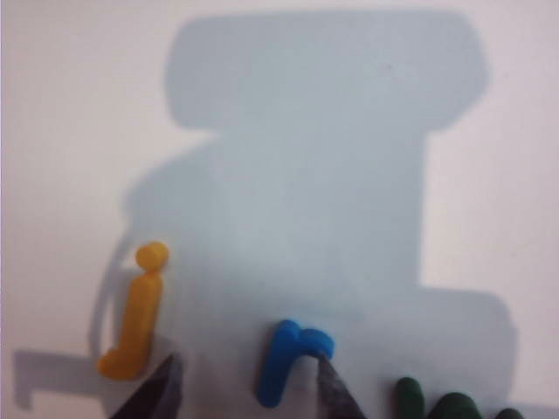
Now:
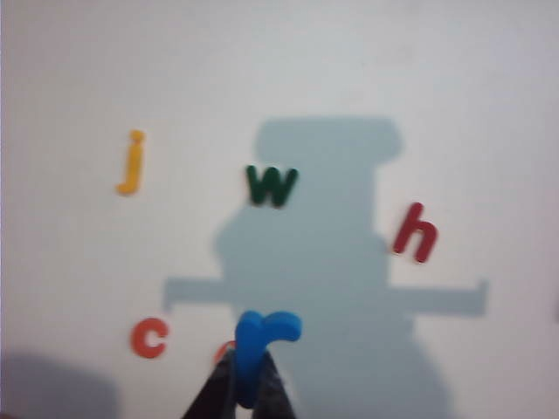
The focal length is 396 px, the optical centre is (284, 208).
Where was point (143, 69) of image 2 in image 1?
[175, 93]
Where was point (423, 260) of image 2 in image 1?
out of view
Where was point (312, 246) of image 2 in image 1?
out of view
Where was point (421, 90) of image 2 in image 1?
out of view
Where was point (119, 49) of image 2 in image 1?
[122, 33]
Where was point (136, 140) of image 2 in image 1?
[142, 260]
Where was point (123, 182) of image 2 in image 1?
[104, 343]
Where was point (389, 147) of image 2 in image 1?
out of view
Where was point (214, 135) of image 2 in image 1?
[324, 283]
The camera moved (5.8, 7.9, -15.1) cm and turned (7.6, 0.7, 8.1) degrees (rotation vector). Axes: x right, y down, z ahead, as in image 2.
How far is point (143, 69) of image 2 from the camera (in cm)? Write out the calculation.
Match in image 1: (175, 93)
Lens distortion: small
Without the rotation = (175, 93) rotated by (-7.6, -0.7, -8.1) degrees = (162, 164)
Disparity in y = 164 − 69 = 95 px
Pixels from centre = 164 − 208 = -44 px
Depth = (focal length × move down − pixels from centre × move ahead) / disparity = (396 × 7.9 − (-44) × (-15.1)) / 95 = (3128.4 − 664.4) / 95 = 2464 / 95 = 25.9 cm
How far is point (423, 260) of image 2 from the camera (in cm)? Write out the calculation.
Match in image 1: out of view, so can't triangulate
Depth by eye ≈ 23.2 cm
